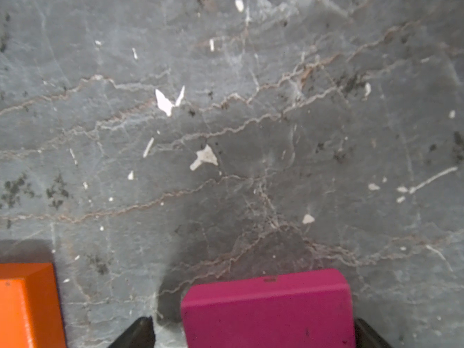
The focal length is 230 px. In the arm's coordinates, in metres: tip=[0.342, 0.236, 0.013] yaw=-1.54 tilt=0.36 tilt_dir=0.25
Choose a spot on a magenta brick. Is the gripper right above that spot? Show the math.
Magenta brick: pixel (267, 333)
Where the gripper would land: (254, 329)
Gap right in the image ≈ 0.005 m
Gap up in the image ≈ 0.008 m
Image right, in the arm's axes = (cos(yaw), sin(yaw)) = (cos(-1.54), sin(-1.54)) = (0.031, -1.000)
Image up, in the arm's axes = (-sin(yaw), cos(yaw)) = (1.000, 0.031)
Move = gap right × image right + gap up × image up = 0.005 × (0.031, -1.000) + 0.008 × (1.000, 0.031) = (0.008, -0.005) m
Target = tip + move = (0.342, 0.236) + (0.008, -0.005) = (0.350, 0.231) m
Length of the move = √(0.008² + (-0.005)²) = 0.009 m
Lined up (within 0.02 m)? 0.009 < 0.02, so yes
